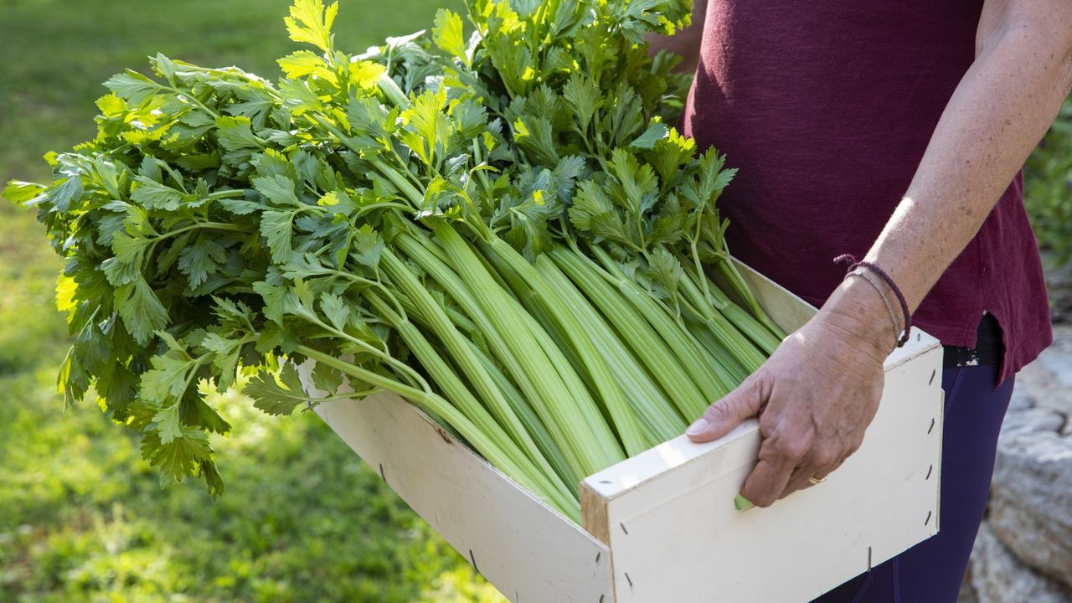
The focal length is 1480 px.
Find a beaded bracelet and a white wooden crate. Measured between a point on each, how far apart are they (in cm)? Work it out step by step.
Beaded bracelet: pixel (890, 285), depth ≈ 103.3 cm
White wooden crate: pixel (676, 502), depth ≈ 97.3 cm
Difference in the image plane ≈ 21.2 cm
Depth difference = 103.3 − 97.3 = 6.0 cm
Straight-line distance = √(difference in the image plane² + depth difference²) = √(21.2² + 6.0²) = 22.0 cm
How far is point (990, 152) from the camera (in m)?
1.036
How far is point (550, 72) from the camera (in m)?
1.238
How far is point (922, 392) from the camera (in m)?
1.074
